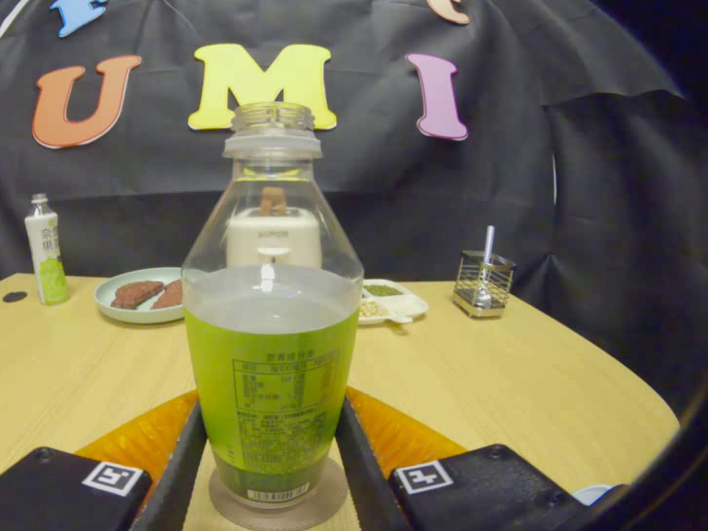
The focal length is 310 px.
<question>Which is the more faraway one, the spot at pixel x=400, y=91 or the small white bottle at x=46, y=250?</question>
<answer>the spot at pixel x=400, y=91</answer>
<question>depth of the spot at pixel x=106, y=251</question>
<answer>531mm</answer>
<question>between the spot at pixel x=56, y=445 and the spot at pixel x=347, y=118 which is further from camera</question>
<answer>the spot at pixel x=347, y=118</answer>
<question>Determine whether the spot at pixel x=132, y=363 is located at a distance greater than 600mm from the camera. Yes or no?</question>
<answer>no</answer>
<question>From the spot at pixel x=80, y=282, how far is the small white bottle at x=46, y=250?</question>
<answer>193mm</answer>
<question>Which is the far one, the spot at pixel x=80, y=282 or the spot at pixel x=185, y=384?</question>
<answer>the spot at pixel x=80, y=282</answer>
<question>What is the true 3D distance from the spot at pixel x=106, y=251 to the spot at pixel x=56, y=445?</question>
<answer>572mm</answer>
